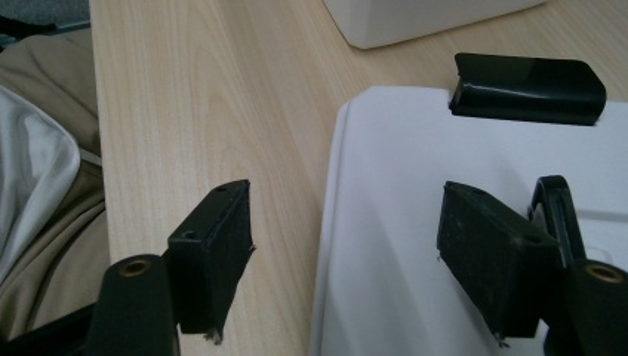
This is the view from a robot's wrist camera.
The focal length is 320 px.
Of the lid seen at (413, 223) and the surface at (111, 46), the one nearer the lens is the lid seen at (413, 223).
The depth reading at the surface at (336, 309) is 13 cm.
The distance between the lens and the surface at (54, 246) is 24 cm.
